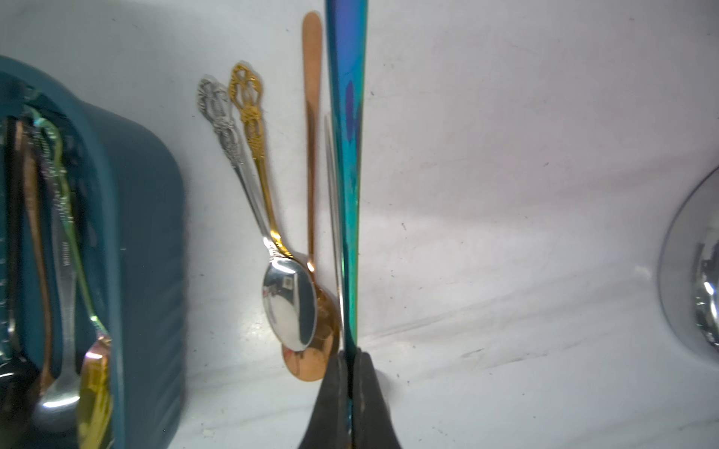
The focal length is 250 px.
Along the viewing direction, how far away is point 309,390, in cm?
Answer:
18.6 cm
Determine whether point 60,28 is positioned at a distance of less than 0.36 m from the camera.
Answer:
Yes
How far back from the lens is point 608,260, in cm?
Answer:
16.7 cm
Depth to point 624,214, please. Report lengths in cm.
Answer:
16.3 cm
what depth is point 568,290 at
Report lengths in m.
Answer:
0.171 m
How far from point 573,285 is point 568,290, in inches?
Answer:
0.2 in
